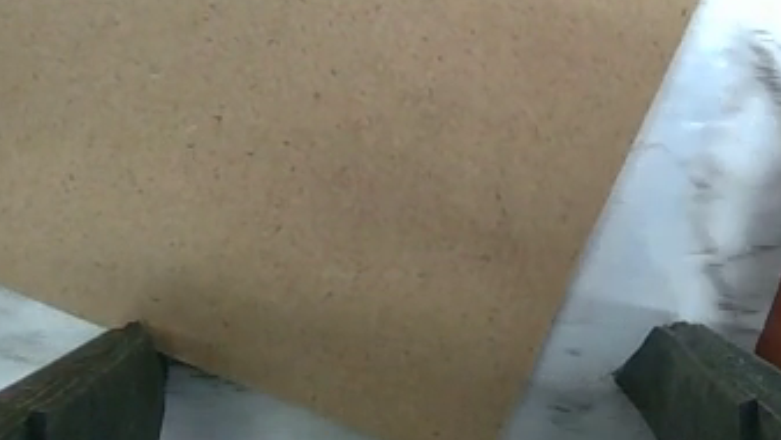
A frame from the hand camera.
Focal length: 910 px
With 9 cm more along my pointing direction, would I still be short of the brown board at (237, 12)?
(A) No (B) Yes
(A) No
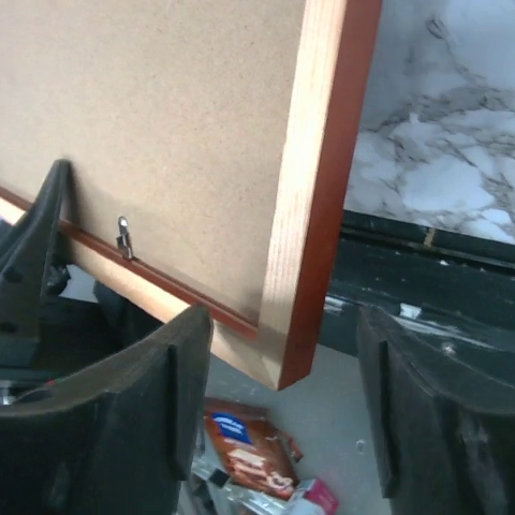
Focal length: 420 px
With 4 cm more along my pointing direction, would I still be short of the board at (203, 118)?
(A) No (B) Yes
(B) Yes
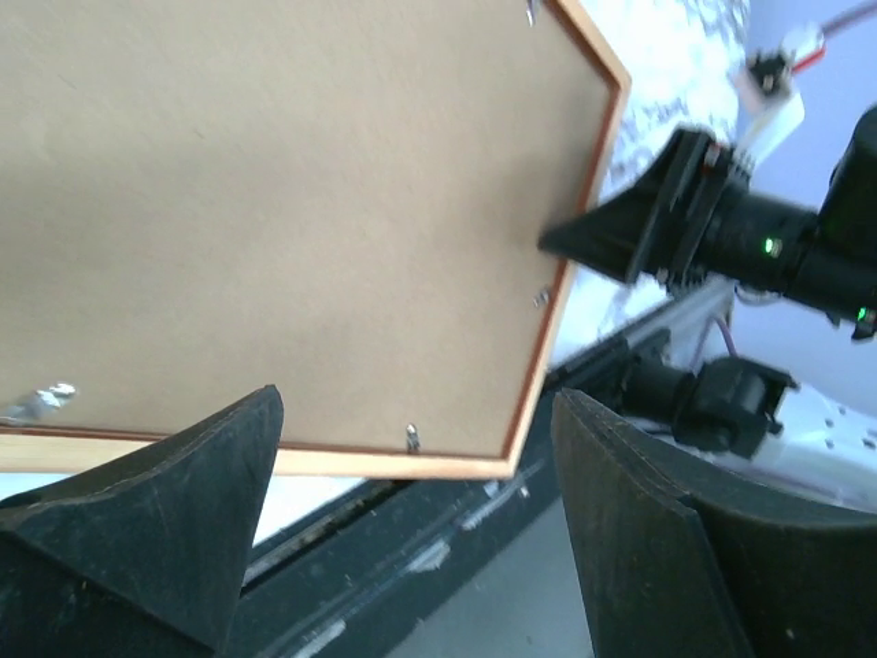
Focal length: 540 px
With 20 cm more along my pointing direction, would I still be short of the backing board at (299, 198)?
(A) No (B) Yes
(A) No
